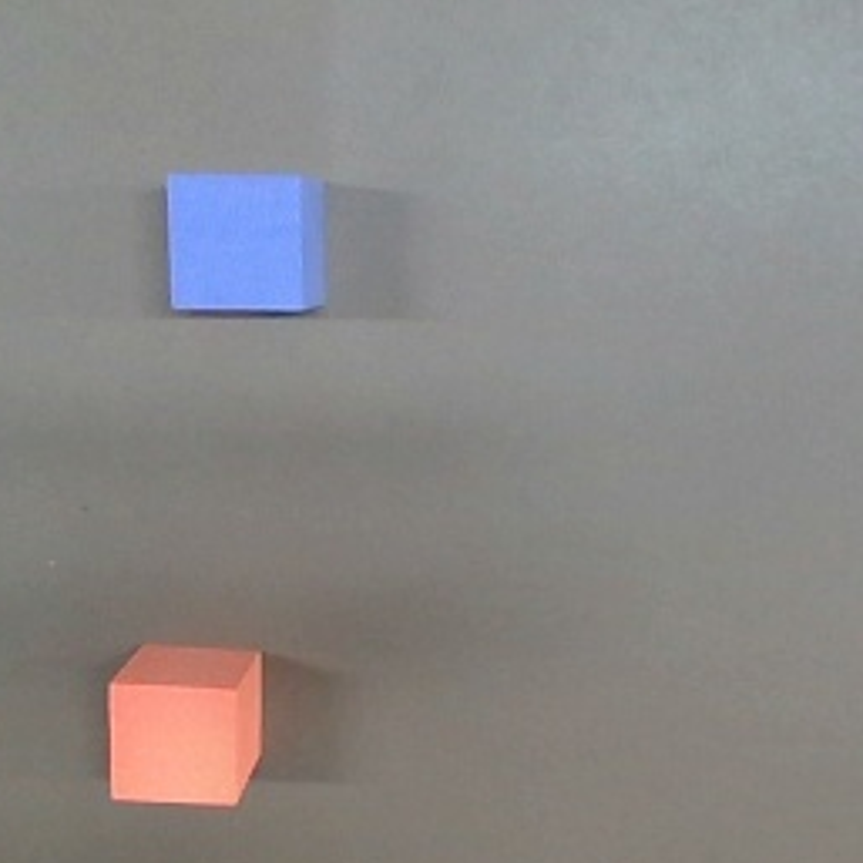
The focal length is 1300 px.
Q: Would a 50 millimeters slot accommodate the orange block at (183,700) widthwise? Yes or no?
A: no
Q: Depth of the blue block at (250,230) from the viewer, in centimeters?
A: 57 centimeters
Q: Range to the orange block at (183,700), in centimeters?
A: 62 centimeters
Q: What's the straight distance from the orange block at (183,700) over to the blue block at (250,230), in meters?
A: 0.23 meters
